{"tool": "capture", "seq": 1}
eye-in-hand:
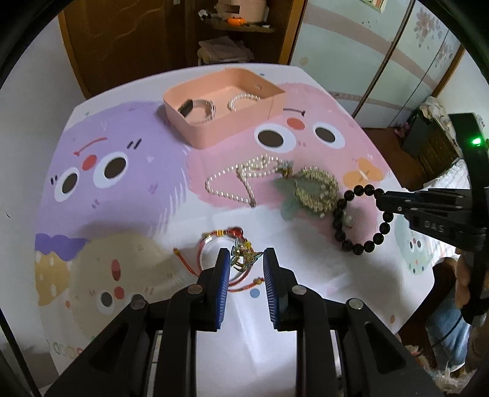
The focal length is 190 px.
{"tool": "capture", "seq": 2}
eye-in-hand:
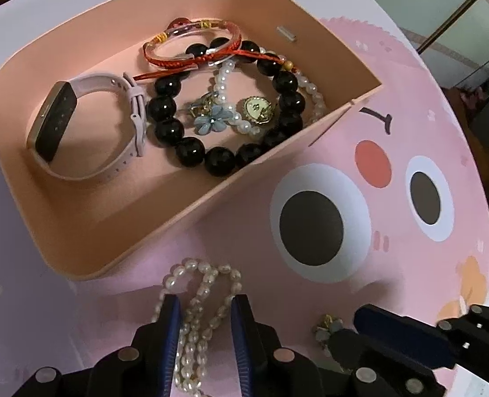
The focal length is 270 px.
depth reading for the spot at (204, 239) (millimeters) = 132
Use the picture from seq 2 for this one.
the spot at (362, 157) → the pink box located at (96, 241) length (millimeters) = 167
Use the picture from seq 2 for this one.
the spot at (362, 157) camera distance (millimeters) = 171
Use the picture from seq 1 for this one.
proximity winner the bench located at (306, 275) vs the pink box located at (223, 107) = bench
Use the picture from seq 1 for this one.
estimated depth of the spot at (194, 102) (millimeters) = 285
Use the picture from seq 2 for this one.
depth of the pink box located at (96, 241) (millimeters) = 117
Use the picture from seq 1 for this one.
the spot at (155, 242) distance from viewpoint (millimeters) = 193
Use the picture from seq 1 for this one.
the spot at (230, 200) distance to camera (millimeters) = 226
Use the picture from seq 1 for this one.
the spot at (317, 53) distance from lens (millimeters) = 666
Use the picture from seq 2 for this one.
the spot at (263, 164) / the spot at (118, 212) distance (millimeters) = 73
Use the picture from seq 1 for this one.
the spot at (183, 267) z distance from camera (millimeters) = 185
